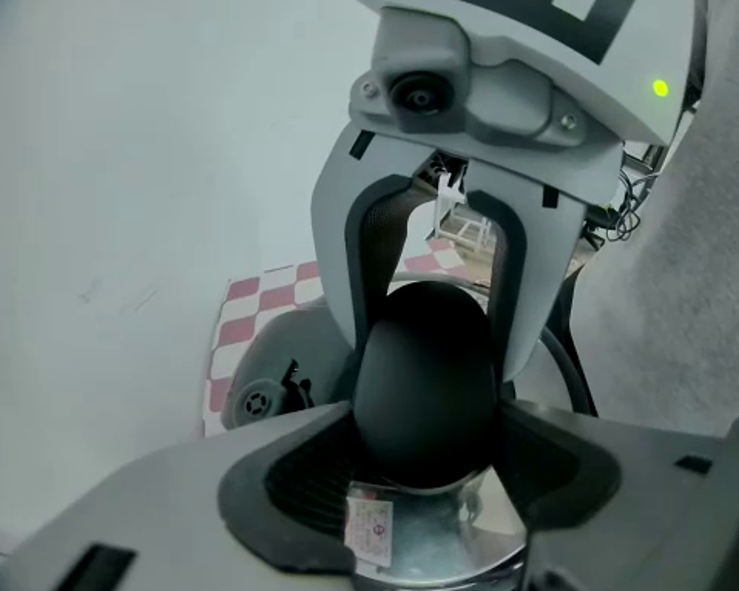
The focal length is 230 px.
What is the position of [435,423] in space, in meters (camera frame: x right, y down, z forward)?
(0.022, 0.046, 0.075)

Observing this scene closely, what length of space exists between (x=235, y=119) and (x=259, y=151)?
98 millimetres

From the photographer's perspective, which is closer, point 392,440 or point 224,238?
point 392,440

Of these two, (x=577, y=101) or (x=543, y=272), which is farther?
(x=543, y=272)

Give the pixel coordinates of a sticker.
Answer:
[371, 531]

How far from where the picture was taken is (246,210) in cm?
54.3

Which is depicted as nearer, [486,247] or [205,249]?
[205,249]

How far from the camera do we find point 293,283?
1.809ft

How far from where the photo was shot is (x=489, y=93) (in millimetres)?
57

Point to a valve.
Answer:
(255, 400)

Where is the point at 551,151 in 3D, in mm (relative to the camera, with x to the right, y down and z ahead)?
(69, -58, 65)

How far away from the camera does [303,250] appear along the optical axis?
75.8 centimetres

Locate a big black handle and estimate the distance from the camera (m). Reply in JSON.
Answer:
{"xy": [420, 378], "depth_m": 0.085}

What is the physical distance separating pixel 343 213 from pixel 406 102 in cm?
5.7

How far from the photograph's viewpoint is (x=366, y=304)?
121 millimetres

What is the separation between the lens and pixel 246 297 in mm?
537

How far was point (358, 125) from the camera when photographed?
0.095 metres

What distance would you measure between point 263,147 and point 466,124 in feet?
1.965

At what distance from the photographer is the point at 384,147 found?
0.311 ft

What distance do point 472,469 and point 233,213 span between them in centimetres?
63.5
